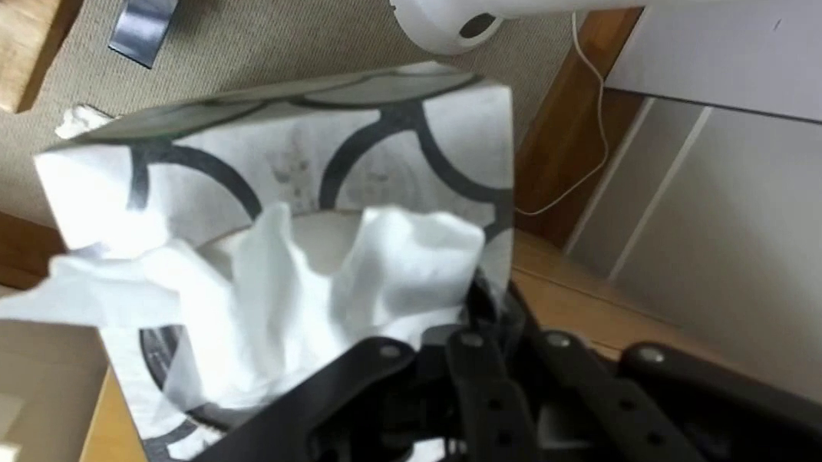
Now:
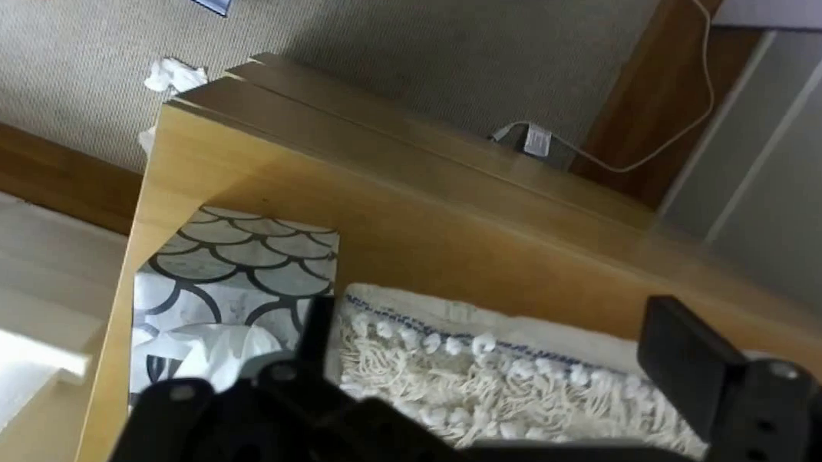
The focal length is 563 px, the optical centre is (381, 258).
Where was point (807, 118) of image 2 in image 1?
[687, 174]
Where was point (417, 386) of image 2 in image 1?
out of view
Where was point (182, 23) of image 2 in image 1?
[98, 71]
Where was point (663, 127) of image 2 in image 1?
[566, 175]
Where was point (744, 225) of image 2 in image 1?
[641, 267]
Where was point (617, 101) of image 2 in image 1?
[526, 152]
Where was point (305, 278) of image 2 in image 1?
hidden
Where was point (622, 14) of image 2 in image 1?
[529, 74]
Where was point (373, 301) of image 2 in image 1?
hidden
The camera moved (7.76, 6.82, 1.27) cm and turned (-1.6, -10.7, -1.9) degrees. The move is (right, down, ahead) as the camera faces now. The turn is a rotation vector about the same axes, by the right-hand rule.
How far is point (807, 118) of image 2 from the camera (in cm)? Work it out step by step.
Match in image 1: (687, 174)
Lens distortion: small
With the camera's turn undone = (687, 174) rotated by (1.6, 10.7, 1.9) degrees = (846, 159)
Disparity in y = 159 − 118 = 41 px
Pixels from centre = 159 − 258 = -99 px
Depth = (focal length × move down − pixels from centre × move ahead) / disparity = (563 × 6.82 − (-99) × 1.27) / 41 = (3839.66 − (-125.73)) / 41 = 3965.39 / 41 = 96.7 cm
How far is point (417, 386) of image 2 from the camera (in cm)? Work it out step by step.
Match in image 1: out of view, so can't triangulate
Depth ≈ 35.9 cm
